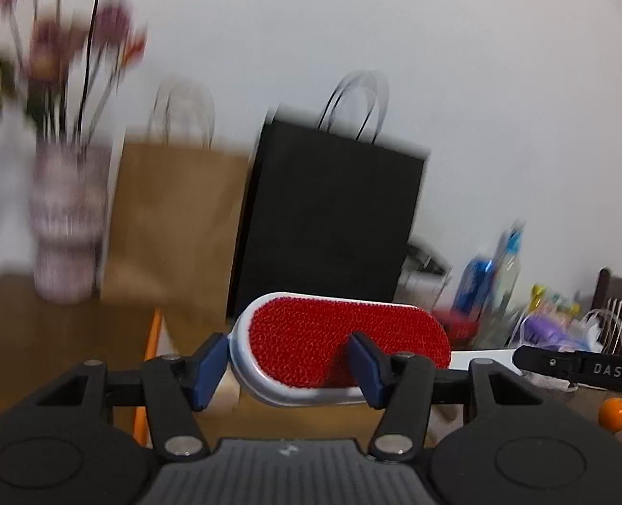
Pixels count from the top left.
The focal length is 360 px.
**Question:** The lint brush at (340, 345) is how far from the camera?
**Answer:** 0.149 m

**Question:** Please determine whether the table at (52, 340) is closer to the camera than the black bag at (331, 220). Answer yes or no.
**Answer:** yes

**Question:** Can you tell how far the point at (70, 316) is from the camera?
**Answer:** 0.416 m

